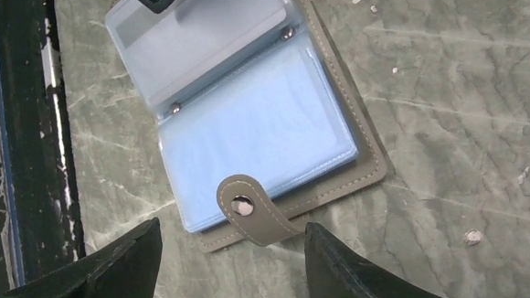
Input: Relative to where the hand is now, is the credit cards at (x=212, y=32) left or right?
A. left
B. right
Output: A
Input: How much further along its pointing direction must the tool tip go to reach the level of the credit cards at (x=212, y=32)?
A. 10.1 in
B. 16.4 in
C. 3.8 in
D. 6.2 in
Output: C
